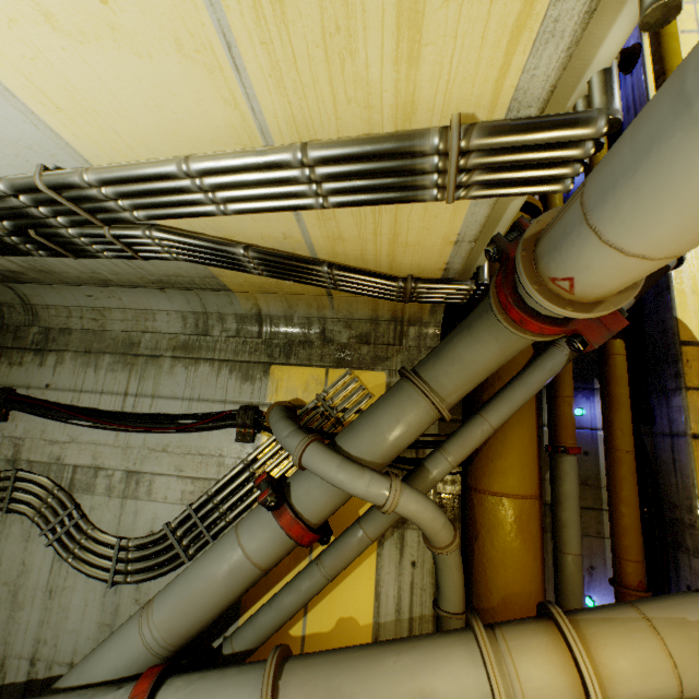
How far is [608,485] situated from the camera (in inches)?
139

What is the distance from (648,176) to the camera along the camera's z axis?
112 cm

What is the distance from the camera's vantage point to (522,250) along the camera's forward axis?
1922 millimetres

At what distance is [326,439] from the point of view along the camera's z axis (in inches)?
145

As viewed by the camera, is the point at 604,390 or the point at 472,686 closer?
the point at 472,686

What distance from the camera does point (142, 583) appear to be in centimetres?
359

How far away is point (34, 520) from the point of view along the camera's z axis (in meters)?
3.75

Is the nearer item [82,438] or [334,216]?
[334,216]

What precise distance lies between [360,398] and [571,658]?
8.01 feet

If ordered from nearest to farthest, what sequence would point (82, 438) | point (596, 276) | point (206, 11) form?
1. point (206, 11)
2. point (596, 276)
3. point (82, 438)

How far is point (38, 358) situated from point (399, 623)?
5.00m

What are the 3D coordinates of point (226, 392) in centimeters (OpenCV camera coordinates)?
(-139, 49, 394)

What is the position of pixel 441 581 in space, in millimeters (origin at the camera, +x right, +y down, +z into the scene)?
(822, 2067, 3113)

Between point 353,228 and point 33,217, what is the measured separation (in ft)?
6.76

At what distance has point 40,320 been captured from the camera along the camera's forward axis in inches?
171

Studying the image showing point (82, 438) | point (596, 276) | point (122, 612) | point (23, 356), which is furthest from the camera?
point (23, 356)

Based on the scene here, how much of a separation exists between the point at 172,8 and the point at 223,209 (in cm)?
93

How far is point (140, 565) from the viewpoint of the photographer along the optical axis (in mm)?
3555

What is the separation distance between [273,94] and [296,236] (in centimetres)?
112

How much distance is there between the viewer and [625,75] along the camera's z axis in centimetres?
469

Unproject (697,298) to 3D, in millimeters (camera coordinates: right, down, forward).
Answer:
(3674, -536, 3691)

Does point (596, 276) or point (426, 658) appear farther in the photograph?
point (426, 658)

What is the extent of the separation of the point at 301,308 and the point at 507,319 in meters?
2.21
